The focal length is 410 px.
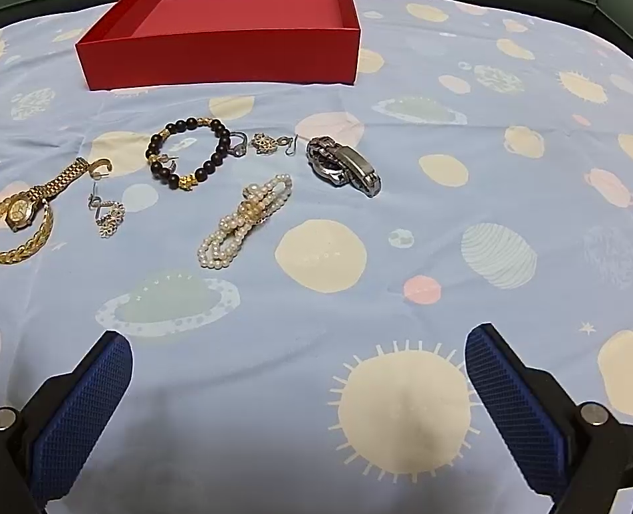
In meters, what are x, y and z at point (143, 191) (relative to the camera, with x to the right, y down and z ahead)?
(-0.108, -0.039, 0.238)

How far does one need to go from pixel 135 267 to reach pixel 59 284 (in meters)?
0.048

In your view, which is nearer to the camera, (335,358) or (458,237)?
(335,358)

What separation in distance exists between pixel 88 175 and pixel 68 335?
119 millimetres

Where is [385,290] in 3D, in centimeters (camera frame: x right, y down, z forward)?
(3.5, 1.7, 20.6)

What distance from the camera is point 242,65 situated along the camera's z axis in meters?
0.295

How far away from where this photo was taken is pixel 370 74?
1.063ft

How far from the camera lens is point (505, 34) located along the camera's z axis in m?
0.399

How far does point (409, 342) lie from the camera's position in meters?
0.191

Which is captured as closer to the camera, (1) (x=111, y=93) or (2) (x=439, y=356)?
(2) (x=439, y=356)

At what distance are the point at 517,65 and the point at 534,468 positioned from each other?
408 mm

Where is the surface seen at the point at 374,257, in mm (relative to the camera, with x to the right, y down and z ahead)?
(31, 1, 218)

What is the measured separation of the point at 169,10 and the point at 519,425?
51.7 cm

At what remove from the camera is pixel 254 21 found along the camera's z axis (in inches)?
15.04

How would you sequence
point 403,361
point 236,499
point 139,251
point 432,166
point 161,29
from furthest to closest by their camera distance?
point 161,29 > point 432,166 > point 139,251 > point 403,361 > point 236,499

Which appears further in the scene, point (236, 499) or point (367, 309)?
point (367, 309)

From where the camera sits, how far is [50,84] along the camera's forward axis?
317 mm

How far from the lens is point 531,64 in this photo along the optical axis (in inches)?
14.19

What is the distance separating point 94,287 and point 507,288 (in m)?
0.224

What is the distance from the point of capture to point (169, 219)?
8.96 inches

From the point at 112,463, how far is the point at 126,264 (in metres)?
0.108

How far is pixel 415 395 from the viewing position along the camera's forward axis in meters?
0.175

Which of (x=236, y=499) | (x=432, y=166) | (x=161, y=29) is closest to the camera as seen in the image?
(x=236, y=499)
